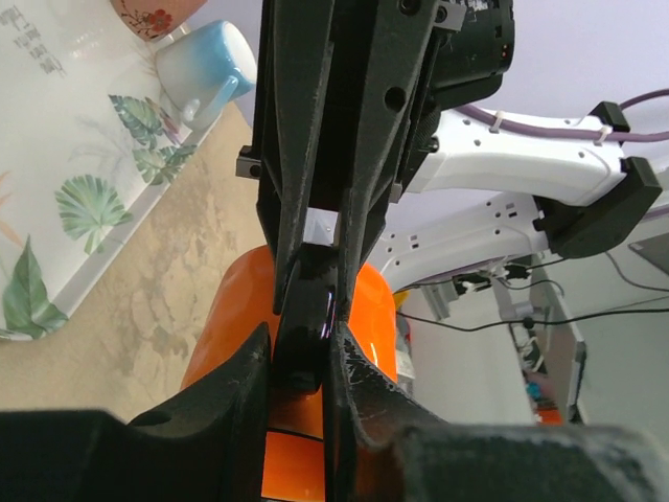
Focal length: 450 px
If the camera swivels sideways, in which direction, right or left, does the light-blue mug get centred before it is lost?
left

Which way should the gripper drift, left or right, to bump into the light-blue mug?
left

